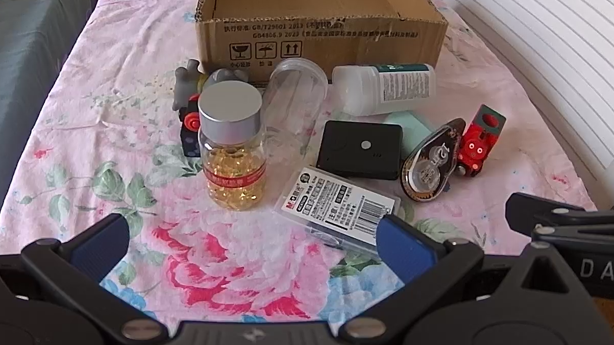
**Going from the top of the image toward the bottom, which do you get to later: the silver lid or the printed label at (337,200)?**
the printed label

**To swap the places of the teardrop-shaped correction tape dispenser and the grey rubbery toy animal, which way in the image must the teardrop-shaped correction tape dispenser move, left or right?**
left

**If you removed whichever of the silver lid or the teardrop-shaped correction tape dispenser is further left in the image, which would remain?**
the teardrop-shaped correction tape dispenser

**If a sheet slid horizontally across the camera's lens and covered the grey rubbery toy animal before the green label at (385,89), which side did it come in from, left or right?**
left

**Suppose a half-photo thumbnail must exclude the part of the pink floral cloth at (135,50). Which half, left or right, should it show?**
right

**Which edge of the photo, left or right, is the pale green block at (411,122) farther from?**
left

